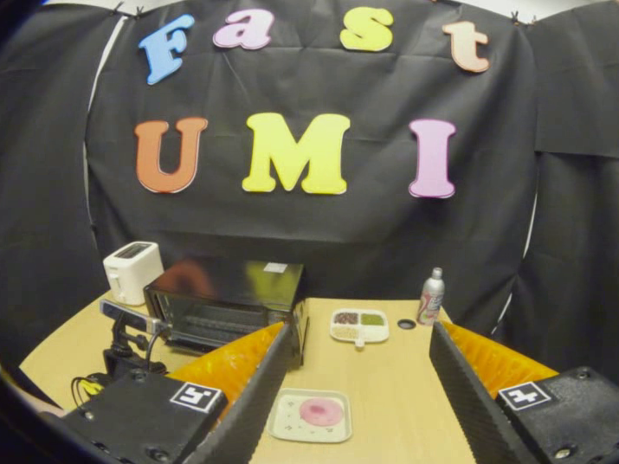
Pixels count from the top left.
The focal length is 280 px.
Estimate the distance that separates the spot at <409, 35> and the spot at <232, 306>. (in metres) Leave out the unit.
1.215
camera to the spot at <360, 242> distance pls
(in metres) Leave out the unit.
0.927
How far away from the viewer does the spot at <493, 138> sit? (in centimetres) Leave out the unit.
81.1
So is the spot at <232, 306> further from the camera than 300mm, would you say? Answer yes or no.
Yes.
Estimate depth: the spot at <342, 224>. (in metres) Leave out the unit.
0.923
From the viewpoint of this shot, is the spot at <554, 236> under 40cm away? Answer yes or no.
No.
